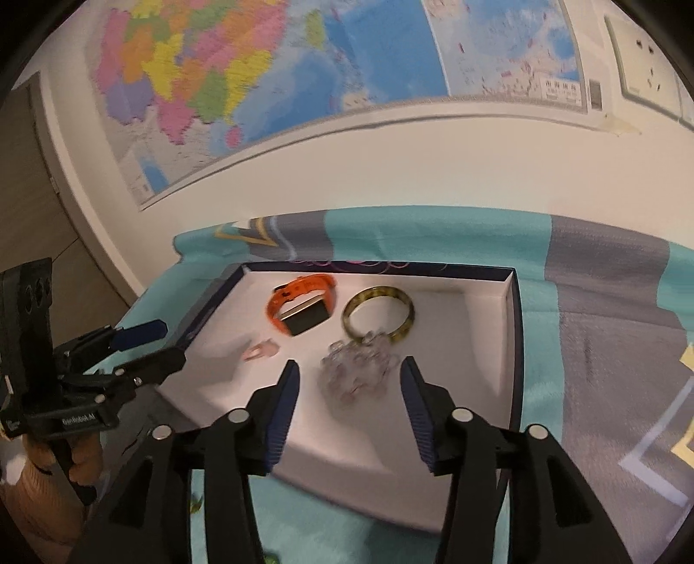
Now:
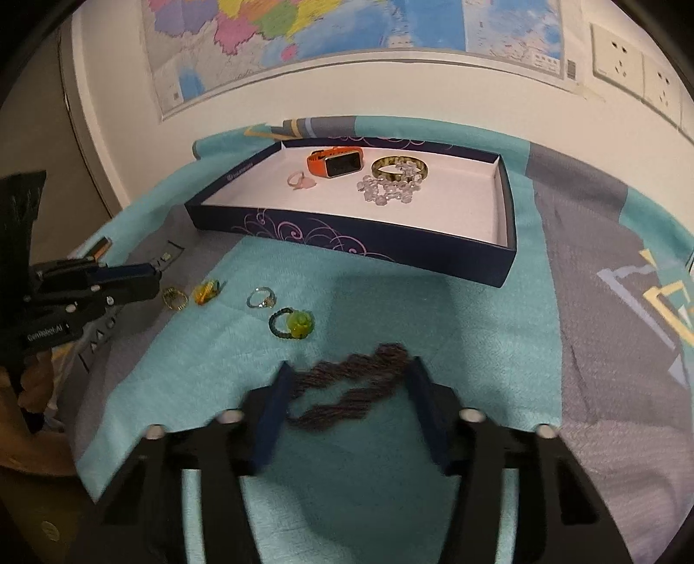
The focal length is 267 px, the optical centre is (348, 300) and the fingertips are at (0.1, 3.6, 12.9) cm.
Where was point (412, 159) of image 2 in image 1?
[395, 292]
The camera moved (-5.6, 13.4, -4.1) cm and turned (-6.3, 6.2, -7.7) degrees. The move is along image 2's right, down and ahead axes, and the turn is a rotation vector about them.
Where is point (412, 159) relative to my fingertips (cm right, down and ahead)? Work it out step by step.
Match in image 1: (395, 292)
Lens distortion: too large to triangulate
Estimated depth ≈ 27.2 cm
Right of the camera ≈ 7.4 cm
Down from the camera ≈ -16.3 cm
Offset = (right, down, depth) − fingertips = (7.4, -16.3, 27.2) − (0.1, 3.6, 12.9) = (7.3, -19.9, 14.3) cm
Between the fingers? no
